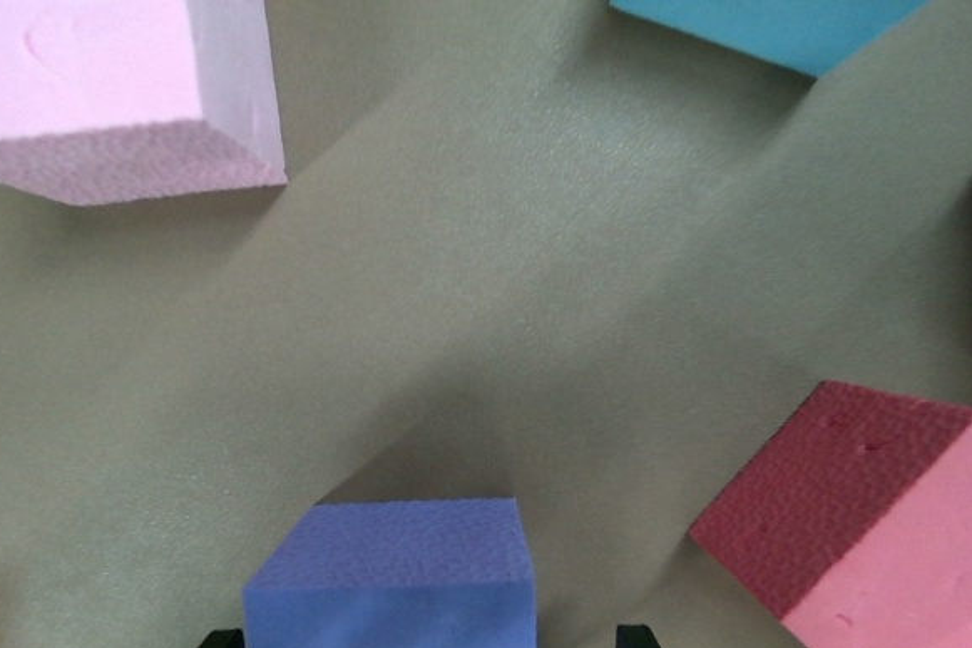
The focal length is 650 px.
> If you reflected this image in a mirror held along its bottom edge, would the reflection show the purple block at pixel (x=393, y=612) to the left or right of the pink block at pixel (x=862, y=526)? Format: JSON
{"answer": "left"}
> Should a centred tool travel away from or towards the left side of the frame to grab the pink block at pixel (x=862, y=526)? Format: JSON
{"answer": "away from"}
